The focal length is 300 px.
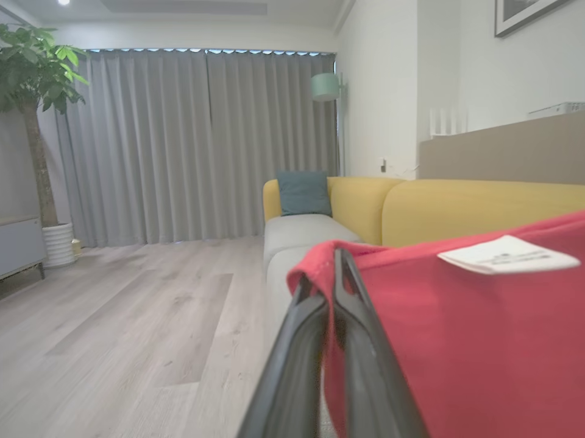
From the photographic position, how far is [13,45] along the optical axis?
2452mm

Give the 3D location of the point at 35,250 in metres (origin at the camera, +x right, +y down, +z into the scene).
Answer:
(-1.957, 0.247, 2.418)

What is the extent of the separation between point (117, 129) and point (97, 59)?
731 millimetres

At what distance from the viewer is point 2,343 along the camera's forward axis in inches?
58.50

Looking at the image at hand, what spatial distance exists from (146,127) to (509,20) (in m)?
3.379

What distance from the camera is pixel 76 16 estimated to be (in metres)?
3.218

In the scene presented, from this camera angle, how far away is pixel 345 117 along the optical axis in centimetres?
326.5

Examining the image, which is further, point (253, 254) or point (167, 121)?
point (167, 121)

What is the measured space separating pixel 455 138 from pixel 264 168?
8.287 ft

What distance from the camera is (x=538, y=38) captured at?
3.757 feet

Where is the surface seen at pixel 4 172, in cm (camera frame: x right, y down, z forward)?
(-232.4, -37.6, 257.8)

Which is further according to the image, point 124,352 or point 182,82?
point 182,82

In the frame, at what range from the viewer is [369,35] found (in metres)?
2.411

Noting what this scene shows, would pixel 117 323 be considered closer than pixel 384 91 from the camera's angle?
Yes

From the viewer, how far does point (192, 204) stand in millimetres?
3573

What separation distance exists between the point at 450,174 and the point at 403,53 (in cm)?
94.3

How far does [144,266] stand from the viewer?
8.777ft

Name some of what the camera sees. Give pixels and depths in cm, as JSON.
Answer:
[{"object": "yellow sofa", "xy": [487, 207], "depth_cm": 78.7}]
